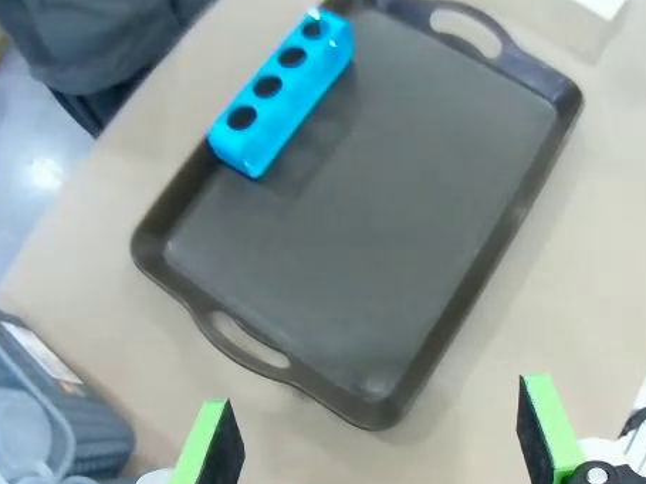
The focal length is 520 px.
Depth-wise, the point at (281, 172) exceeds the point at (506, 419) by 7.9 cm.
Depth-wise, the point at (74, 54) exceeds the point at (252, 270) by 11.2 cm.
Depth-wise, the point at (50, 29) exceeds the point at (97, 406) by 11.6 cm.
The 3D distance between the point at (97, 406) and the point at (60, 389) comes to 4.9 cm.
